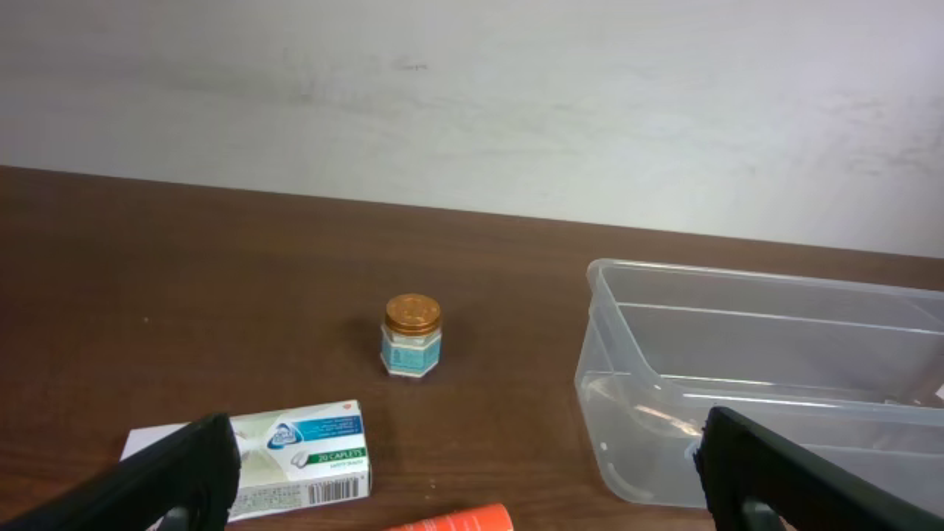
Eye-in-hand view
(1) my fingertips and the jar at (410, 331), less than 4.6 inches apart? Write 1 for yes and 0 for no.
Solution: 0
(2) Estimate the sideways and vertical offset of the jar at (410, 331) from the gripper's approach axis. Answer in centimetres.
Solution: left 4 centimetres; down 11 centimetres
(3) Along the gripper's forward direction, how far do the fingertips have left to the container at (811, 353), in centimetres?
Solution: 24 centimetres
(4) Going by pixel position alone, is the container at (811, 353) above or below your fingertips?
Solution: above
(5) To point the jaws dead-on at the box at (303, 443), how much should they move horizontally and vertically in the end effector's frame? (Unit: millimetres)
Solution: left 93 millimetres; down 130 millimetres
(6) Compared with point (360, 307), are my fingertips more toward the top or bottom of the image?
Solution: bottom
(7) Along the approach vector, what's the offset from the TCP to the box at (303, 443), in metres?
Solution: 0.12 metres
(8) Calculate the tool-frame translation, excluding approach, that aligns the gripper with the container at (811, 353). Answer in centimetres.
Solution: right 27 centimetres; down 15 centimetres
